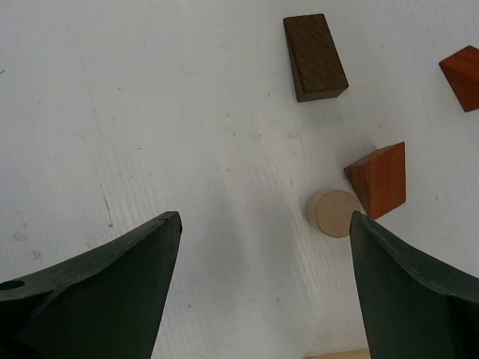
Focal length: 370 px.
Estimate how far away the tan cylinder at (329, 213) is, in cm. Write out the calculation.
True size ≈ 2.8 cm
Endpoints: (321, 231), (342, 191)
Apparent size = √((342 - 321)² + (231 - 191)²) = 45 px
Distance from the camera = focal length × true size / apparent size = 370 × 2.8 / 45 = 23.0 cm
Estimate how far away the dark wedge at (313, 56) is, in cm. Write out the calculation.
True size ≈ 3.1 cm
Endpoints: (290, 60), (336, 53)
Apparent size = √((336 - 290)² + (60 - 53)²) = 47 px
Distance from the camera = focal length × true size / apparent size = 370 × 3.1 / 47 = 24.4 cm
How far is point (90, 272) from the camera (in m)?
0.085
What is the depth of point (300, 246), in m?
0.251
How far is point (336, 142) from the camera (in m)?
0.255
